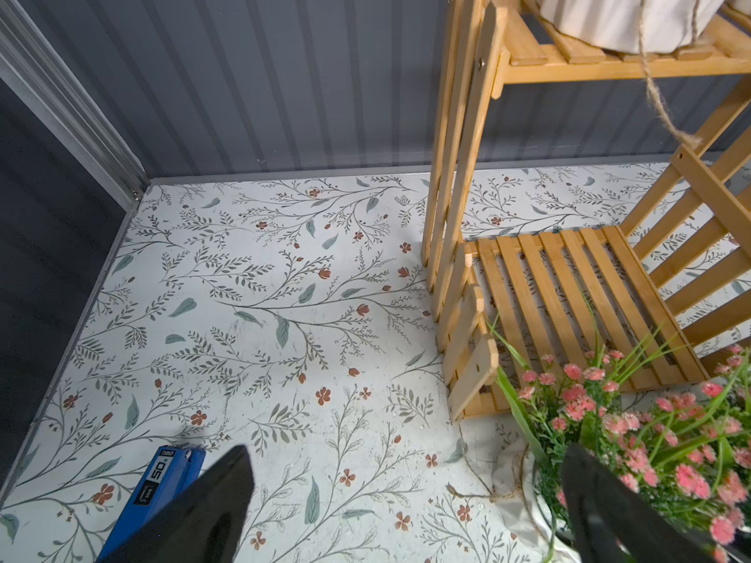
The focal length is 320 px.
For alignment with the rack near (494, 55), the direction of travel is right.
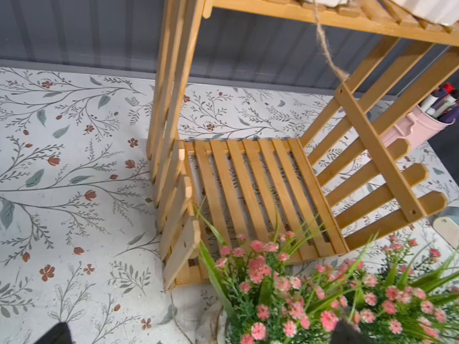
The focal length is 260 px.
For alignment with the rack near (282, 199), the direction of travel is right.
